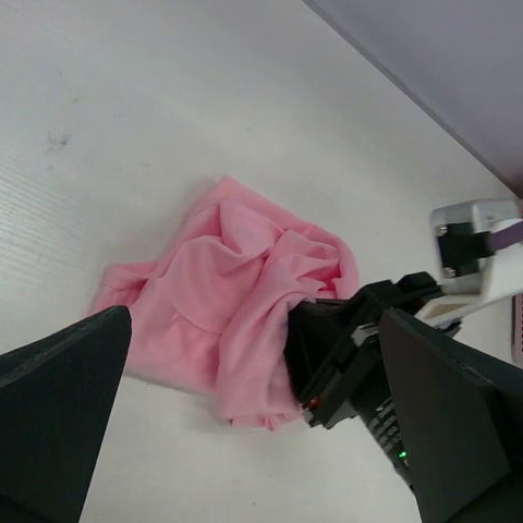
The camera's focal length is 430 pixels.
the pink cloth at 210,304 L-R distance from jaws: Left by 0.04 m
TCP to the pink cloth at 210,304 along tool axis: 0.10 m
